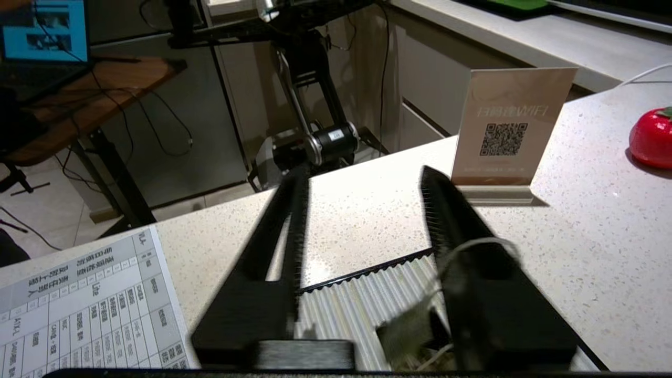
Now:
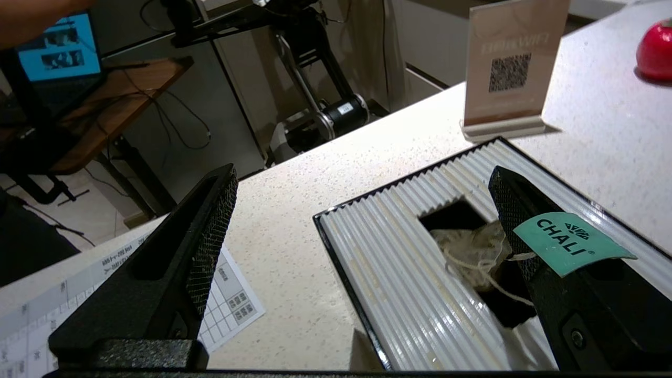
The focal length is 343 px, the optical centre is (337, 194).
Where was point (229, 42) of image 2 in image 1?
[229, 50]
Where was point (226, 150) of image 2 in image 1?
[210, 156]
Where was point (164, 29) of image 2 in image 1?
[161, 28]
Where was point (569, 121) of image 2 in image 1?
[557, 196]
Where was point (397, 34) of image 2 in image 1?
[398, 69]
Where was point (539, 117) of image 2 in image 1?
[528, 187]
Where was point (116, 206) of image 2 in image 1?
[84, 198]
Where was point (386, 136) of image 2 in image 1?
[367, 182]
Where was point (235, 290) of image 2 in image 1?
[172, 340]
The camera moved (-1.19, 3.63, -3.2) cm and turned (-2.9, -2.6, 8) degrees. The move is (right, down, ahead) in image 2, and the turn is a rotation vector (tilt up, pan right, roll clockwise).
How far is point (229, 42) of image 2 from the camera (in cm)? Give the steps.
Same point in image 1: (229, 50)
Lens distortion: small
Without the rotation = (229, 50) rotated by (2.9, 2.6, -8) degrees = (223, 47)
Disparity in x = 223 - 229 = -6 px, too small to triangulate
Depth by eye ≈ 147.4 cm
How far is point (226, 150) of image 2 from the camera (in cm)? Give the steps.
Same point in image 1: (210, 156)
Lens distortion: small
Without the rotation = (210, 156) rotated by (2.9, 2.6, -8) degrees = (222, 156)
Disparity in y = 156 - 150 = 6 px, too small to triangulate
Depth by eye ≈ 176.9 cm
